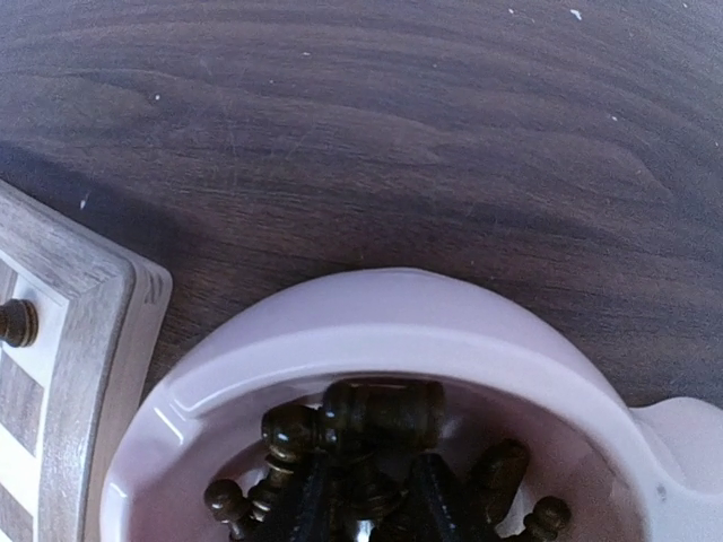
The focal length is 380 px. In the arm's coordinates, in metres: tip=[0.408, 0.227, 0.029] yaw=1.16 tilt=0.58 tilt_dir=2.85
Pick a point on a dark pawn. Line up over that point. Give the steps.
Dark pawn: pixel (224, 499)
Spot straight below the gripper: (373, 473)
Error right in the image ≈ -0.038 m
Error up in the image ≈ -0.007 m
Image right, in the arm's axes = (cos(yaw), sin(yaw)) = (cos(1.16), sin(1.16)) = (0.399, 0.917)
Image up, in the arm's axes = (-sin(yaw), cos(yaw)) = (-0.917, 0.399)
Move = error right · image right + error up · image up = -0.038 · (0.399, 0.917) + (-0.007) · (-0.917, 0.399) = (-0.009, -0.038) m
New position = tip + move = (0.408, 0.227) + (-0.009, -0.038) = (0.399, 0.189) m
Length of the move = √((-0.009)² + (-0.038)²) = 0.039 m
Already lined up (within 0.02 m)? 0.039 ≥ 0.02, so no
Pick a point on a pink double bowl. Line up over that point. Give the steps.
Pink double bowl: pixel (636, 471)
Spot straight below the gripper: (373, 473)
Error right in the image ≈ 0.055 m
Error up in the image ≈ 0.006 m
Image right, in the arm's axes = (cos(yaw), sin(yaw)) = (cos(1.16), sin(1.16)) = (0.399, 0.917)
Image up, in the arm's axes = (-sin(yaw), cos(yaw)) = (-0.917, 0.399)
Move = error right · image right + error up · image up = 0.055 · (0.399, 0.917) + 0.006 · (-0.917, 0.399) = (0.016, 0.053) m
New position = tip + move = (0.408, 0.227) + (0.016, 0.053) = (0.424, 0.280) m
Length of the move = √(0.016² + 0.053²) = 0.055 m
Already lined up (within 0.02 m)? 0.055 ≥ 0.02, so no
